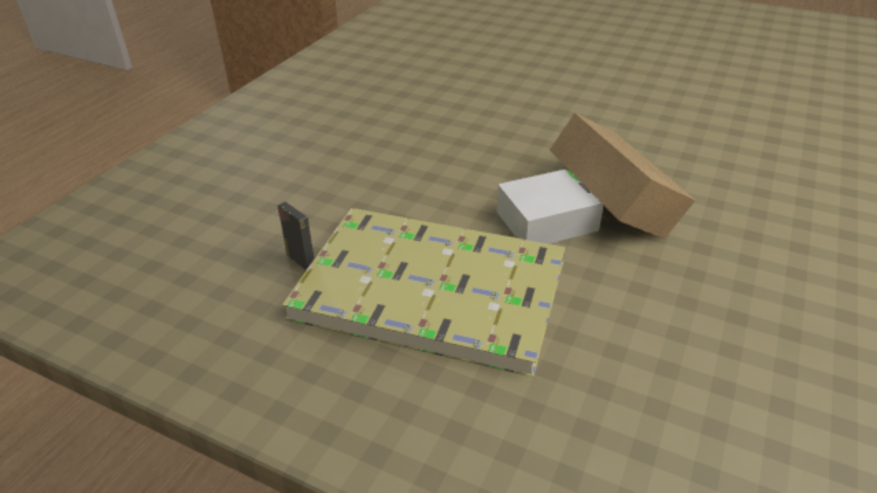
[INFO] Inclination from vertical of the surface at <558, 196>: 90°
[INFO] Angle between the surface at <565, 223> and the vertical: 0°
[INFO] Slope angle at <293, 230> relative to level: 90°
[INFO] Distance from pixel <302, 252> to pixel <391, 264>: 8.6 cm
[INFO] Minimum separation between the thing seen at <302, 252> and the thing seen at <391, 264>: 0.5 cm
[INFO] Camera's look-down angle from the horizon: 39°
